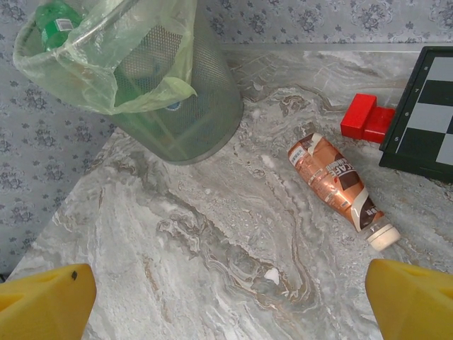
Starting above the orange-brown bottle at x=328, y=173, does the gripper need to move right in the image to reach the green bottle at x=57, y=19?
no

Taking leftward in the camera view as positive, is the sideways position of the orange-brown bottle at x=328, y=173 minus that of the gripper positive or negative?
negative

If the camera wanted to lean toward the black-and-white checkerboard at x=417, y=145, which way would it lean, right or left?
right

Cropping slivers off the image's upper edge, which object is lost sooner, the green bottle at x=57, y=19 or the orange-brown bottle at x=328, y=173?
the green bottle

